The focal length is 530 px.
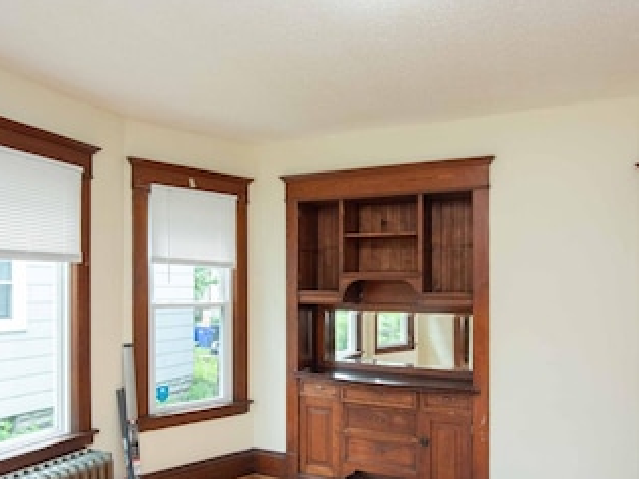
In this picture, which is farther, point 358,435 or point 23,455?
point 358,435

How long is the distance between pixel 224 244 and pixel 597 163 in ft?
8.85

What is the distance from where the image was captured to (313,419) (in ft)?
13.4

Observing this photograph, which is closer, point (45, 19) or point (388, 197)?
point (45, 19)

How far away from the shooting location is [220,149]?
4326 millimetres

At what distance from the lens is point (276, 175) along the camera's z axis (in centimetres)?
444

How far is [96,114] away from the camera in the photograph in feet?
11.8

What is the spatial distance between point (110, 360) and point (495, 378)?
2.64 metres

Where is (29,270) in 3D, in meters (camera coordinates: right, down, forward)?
(-1.77, 0.21, 3.22)

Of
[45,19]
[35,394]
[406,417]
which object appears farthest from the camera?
[406,417]

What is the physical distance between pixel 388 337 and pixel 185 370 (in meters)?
1.64

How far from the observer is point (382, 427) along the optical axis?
383 centimetres

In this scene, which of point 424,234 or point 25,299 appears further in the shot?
point 424,234

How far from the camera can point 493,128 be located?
375 centimetres

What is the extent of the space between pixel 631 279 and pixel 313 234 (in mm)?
2353

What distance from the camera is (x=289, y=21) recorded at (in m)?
2.47

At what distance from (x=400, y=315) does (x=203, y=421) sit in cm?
176

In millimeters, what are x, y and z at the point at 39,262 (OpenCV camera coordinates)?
(-1712, 157, 3240)

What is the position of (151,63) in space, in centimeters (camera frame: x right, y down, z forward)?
(-90, -91, 294)

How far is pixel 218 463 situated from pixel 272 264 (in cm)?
165

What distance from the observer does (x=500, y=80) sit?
3.12 metres

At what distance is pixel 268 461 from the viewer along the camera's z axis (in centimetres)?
423

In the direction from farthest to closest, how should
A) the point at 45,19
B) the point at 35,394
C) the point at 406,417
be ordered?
the point at 406,417 > the point at 35,394 > the point at 45,19
